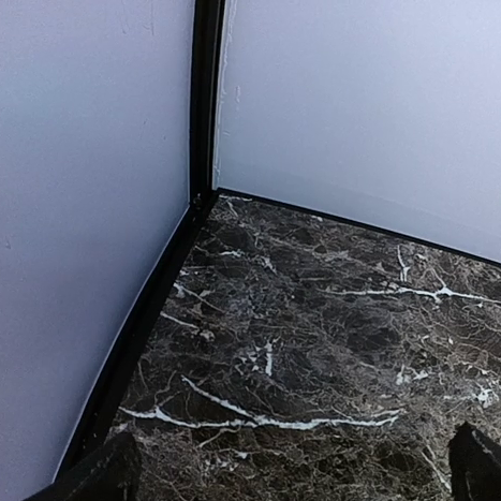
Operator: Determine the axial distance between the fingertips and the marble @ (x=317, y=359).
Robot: 249 millimeters more.
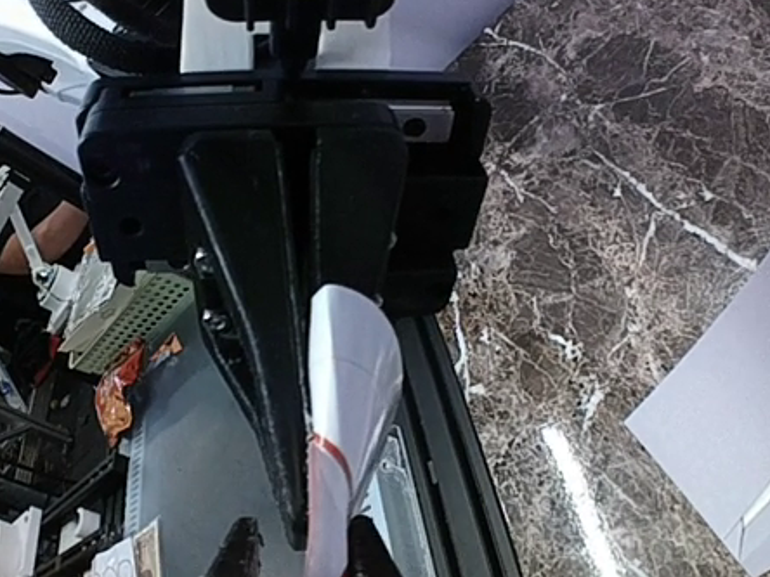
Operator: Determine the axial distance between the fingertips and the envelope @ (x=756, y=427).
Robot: 105 millimeters more.
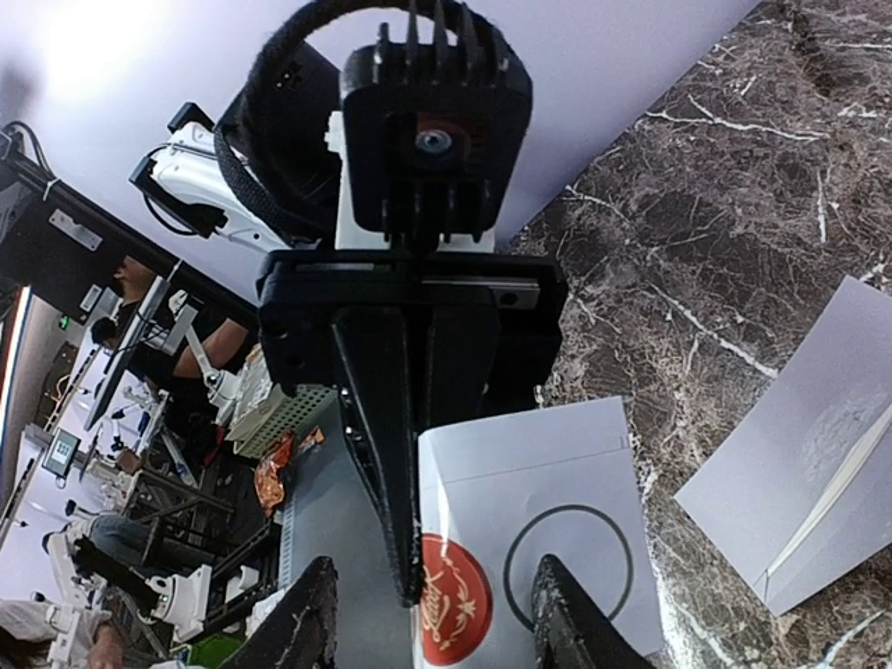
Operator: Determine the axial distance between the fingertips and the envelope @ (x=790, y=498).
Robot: 107 millimeters more.
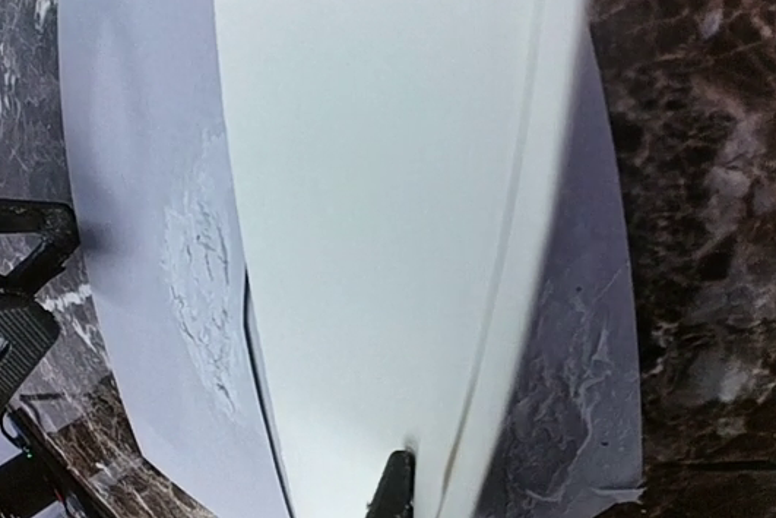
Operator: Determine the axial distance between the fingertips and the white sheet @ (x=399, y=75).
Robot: 12 millimeters more.
